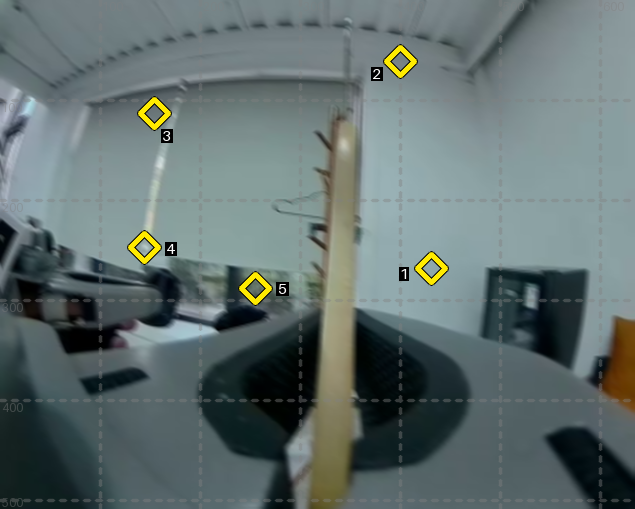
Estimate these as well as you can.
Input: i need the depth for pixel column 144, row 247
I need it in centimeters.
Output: 165 cm, roughly.
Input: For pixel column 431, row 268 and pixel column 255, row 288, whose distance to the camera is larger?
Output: My answer is pixel column 255, row 288.
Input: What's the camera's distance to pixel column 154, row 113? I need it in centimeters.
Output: Depth: 161 cm.
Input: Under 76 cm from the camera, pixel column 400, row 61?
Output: no
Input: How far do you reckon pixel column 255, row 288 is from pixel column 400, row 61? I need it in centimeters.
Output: About 230 cm.
